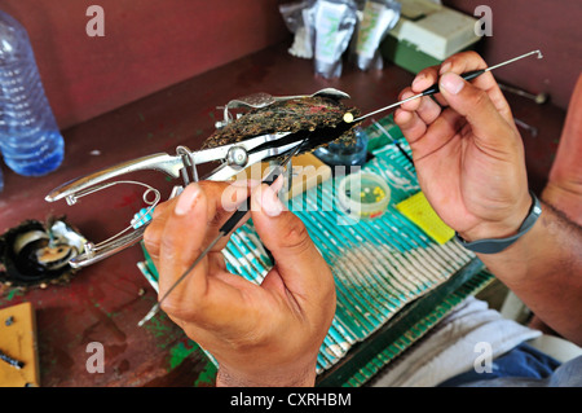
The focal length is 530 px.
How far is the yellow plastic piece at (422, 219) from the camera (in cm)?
43.0
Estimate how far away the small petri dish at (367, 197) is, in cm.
43.9
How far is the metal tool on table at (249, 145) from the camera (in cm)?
29.8
